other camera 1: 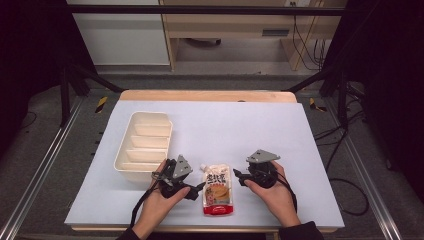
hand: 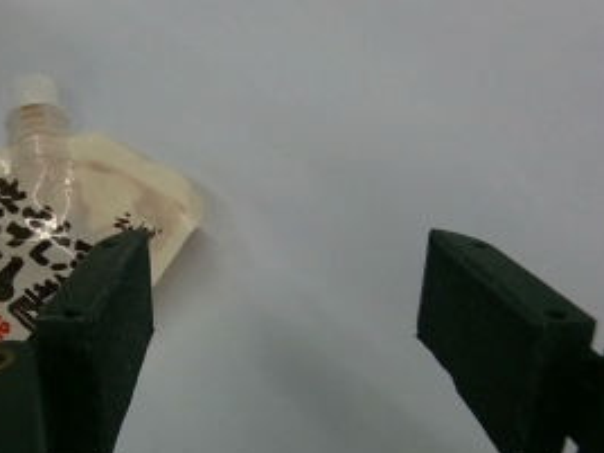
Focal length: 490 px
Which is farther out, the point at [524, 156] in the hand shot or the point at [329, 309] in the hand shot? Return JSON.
{"answer": "point at [524, 156] in the hand shot"}
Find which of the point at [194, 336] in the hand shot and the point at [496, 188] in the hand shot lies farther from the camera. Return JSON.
{"answer": "point at [496, 188] in the hand shot"}
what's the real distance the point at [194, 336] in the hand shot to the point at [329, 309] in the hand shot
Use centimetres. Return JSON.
{"answer_cm": 4.2}
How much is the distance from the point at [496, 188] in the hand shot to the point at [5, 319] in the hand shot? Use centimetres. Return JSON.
{"answer_cm": 16.9}
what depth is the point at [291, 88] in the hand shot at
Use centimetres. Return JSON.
{"answer_cm": 20.5}
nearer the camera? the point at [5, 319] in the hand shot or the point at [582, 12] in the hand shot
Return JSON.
{"answer": "point at [5, 319] in the hand shot"}
